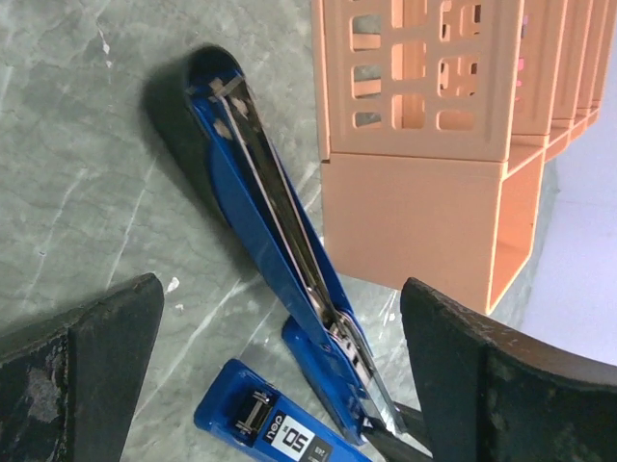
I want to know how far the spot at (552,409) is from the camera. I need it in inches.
It's roughly 2.4 in from the lens.
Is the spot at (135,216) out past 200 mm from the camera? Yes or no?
no
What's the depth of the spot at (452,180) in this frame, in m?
0.176 m, roughly.
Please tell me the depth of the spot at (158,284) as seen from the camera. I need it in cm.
The camera is 14.6 cm from the spot at (158,284).
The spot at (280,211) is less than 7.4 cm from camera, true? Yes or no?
no
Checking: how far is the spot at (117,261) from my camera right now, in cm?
Looks like 13.7 cm.
